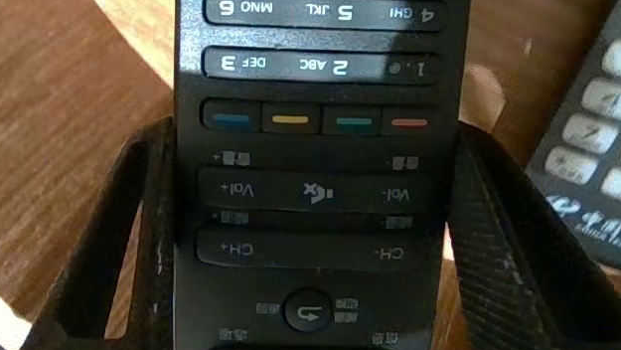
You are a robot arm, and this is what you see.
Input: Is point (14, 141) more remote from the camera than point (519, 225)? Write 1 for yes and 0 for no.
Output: 1
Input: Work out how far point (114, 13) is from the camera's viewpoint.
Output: 22.9 cm
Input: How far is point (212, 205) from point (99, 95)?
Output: 14.0 cm
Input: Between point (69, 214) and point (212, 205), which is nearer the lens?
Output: Point (212, 205)
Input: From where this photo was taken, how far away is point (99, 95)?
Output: 22.2 cm
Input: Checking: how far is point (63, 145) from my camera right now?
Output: 20.6 cm
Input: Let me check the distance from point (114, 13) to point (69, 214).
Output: 7.9 cm
